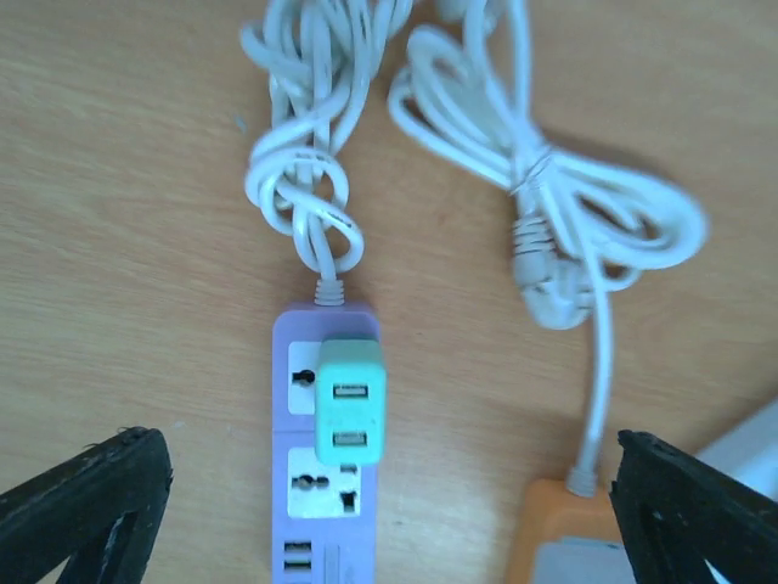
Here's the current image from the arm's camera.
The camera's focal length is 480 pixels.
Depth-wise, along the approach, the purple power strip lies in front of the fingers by 76 millimetres.
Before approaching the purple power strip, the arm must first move 24 millimetres left and 135 millimetres down.
